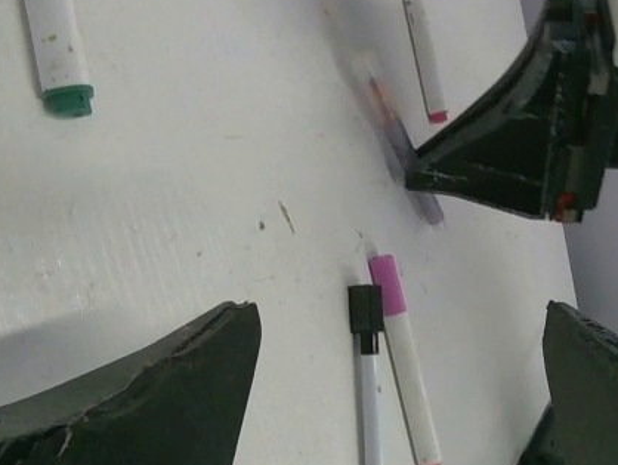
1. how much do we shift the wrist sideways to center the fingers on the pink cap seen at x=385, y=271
7 mm to the left, more or less.
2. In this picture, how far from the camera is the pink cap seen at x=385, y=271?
I'd say 299 mm.
